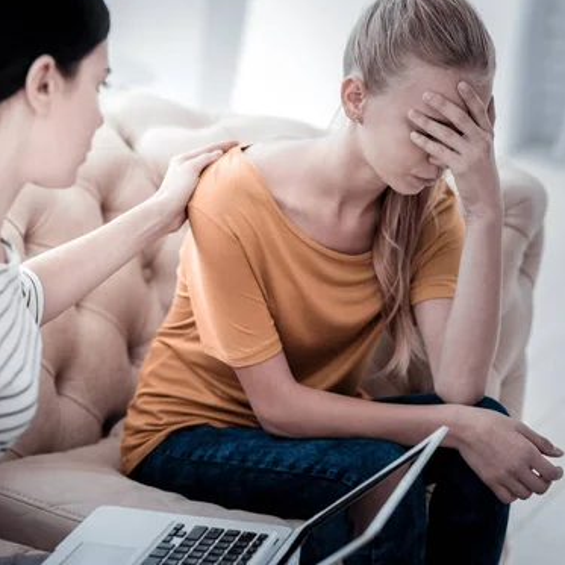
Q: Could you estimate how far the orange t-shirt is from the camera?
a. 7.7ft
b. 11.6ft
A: a. 7.7ft
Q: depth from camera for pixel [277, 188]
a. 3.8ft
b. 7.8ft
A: b. 7.8ft
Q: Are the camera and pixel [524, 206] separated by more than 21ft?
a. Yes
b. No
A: b. No
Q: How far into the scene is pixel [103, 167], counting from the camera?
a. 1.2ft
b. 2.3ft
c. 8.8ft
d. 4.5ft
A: c. 8.8ft
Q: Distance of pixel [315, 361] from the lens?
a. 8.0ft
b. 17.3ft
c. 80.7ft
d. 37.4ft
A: a. 8.0ft
